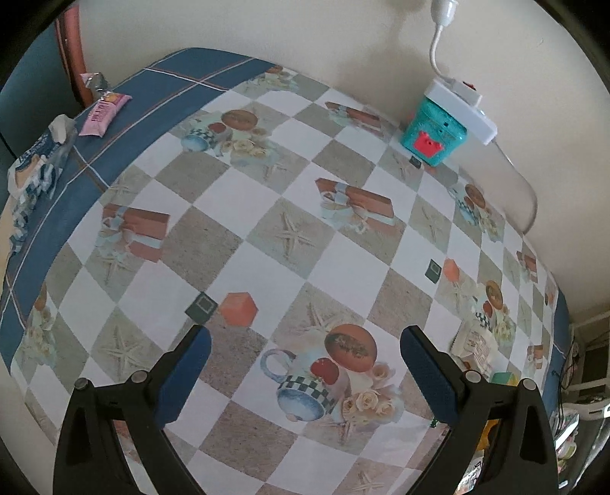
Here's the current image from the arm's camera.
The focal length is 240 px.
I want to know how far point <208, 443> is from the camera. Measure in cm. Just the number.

14.2

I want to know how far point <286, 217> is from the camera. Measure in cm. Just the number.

22.6

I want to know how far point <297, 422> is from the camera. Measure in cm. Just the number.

16.5

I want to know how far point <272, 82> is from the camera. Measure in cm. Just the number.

30.6

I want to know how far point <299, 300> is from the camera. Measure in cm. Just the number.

20.2

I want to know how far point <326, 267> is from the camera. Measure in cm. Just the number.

21.7

